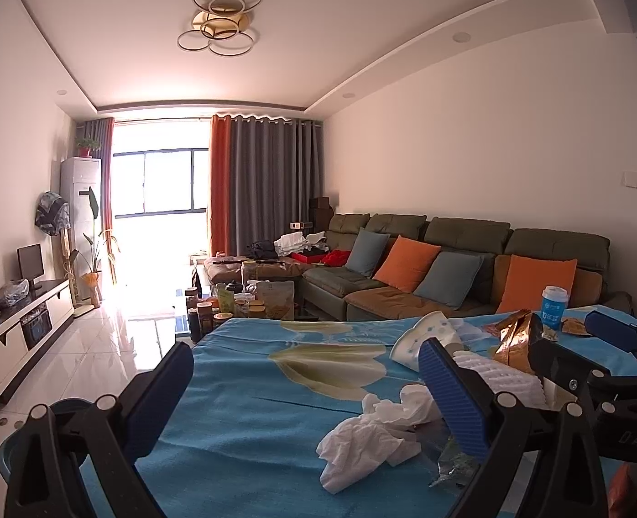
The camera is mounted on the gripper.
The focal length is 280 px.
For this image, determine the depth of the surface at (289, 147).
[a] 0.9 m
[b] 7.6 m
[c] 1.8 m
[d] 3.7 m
[d] 3.7 m
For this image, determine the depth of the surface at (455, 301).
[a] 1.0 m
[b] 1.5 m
[b] 1.5 m
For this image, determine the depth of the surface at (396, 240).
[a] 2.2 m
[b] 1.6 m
[a] 2.2 m
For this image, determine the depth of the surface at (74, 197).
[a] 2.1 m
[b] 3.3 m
[a] 2.1 m
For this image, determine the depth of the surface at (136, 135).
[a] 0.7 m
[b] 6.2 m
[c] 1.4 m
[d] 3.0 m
[d] 3.0 m
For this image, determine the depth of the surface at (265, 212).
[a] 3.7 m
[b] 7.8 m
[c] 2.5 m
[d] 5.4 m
[a] 3.7 m
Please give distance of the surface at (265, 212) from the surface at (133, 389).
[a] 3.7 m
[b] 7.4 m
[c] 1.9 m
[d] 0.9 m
[a] 3.7 m
